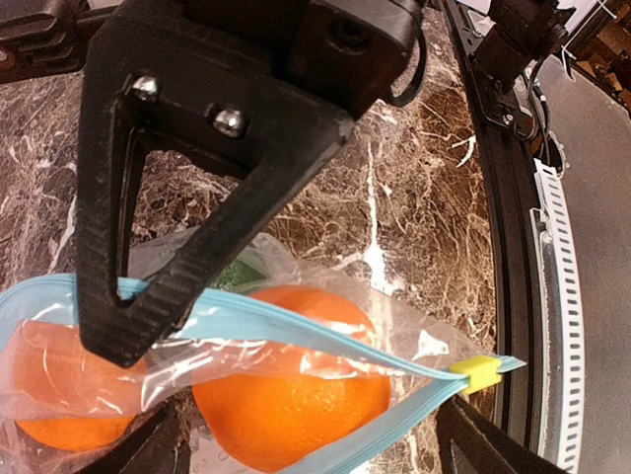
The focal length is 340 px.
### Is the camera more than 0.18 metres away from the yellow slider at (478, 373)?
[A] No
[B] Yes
[A] No

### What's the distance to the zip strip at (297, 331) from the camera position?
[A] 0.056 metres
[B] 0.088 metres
[B] 0.088 metres

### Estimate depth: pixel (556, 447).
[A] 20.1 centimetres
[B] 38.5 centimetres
[A] 20.1 centimetres

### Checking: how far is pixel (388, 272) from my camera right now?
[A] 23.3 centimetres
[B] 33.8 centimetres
[A] 23.3 centimetres

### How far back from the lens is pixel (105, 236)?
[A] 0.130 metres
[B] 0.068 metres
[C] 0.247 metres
[B] 0.068 metres

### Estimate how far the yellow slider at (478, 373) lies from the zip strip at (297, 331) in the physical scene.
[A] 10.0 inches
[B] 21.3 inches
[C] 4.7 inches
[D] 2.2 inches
[D] 2.2 inches

